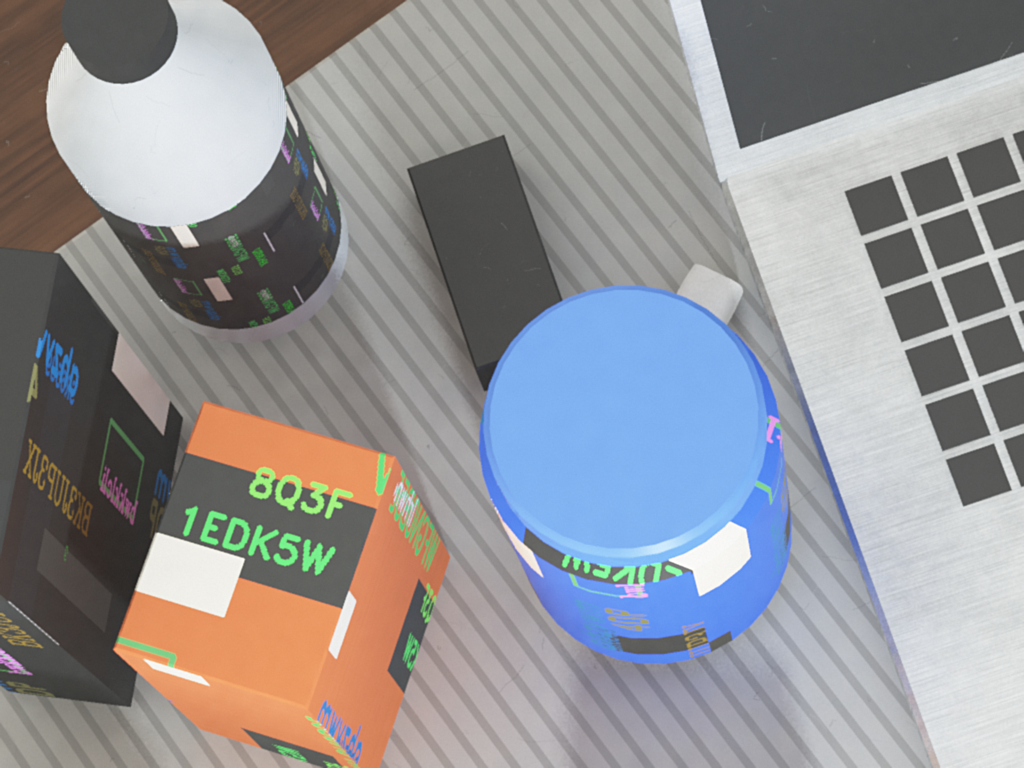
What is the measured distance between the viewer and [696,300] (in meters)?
1.042

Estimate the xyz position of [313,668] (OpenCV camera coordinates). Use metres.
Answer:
(-0.055, 0.079, 0.908)

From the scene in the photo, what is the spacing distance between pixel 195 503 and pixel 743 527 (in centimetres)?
15.6

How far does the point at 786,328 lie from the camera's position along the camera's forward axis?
103.7 cm

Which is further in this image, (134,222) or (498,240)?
(498,240)

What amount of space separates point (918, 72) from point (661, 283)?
0.351ft

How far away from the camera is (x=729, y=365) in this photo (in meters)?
0.908

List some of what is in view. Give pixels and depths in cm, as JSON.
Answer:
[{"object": "box", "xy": [485, 247], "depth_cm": 104.3}]

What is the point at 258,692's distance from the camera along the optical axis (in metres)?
0.909

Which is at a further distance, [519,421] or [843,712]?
[843,712]

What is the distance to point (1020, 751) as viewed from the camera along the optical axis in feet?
3.248

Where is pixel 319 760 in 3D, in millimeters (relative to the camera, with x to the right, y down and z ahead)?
(-60, 117, 1009)

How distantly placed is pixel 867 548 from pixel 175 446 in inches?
8.91

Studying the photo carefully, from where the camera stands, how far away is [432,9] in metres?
1.096

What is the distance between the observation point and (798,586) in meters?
1.025

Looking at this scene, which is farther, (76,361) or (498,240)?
(498,240)

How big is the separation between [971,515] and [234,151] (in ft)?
0.849

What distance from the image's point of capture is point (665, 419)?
35.63 inches
